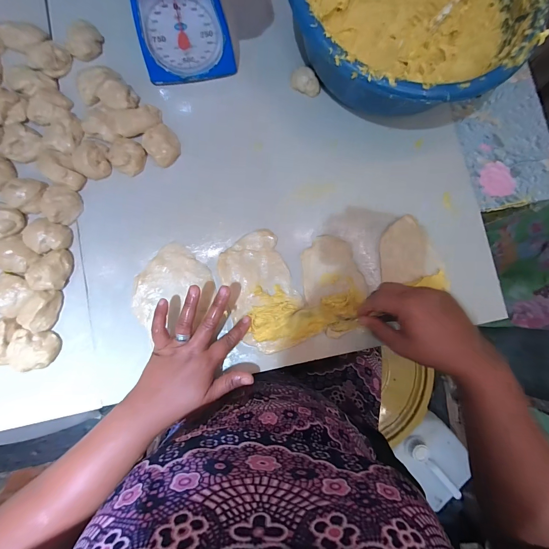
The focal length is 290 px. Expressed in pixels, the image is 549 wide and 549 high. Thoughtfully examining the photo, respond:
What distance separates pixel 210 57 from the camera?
1.328 feet

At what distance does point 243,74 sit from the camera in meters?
0.43

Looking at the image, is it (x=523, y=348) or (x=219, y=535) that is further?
(x=523, y=348)

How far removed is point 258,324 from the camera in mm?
390

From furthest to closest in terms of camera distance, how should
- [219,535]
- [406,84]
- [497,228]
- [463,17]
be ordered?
[497,228] → [463,17] → [406,84] → [219,535]

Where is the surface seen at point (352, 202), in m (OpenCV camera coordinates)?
(0.129, -0.119, 0.487)

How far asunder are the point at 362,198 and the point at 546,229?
784mm

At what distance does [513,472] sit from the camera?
0.886ft

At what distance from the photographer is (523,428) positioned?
26.6 cm

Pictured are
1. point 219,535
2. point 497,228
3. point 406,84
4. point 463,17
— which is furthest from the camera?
point 497,228

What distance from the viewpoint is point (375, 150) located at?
46.1 cm

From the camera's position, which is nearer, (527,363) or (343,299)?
(343,299)

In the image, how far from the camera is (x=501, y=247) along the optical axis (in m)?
1.01

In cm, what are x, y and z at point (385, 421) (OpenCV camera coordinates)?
(29.4, 38.8, 77.9)

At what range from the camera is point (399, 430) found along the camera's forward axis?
77.3 cm

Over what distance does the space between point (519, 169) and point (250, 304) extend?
1.561 feet

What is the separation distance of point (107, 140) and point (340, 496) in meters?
0.48

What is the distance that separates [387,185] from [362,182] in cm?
3.9

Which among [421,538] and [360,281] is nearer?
[421,538]

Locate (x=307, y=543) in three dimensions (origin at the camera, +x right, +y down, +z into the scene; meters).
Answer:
(0.021, 0.170, 0.186)

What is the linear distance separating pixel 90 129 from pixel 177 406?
0.38 m

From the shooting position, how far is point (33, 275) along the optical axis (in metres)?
0.36

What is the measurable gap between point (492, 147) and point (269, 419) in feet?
1.71
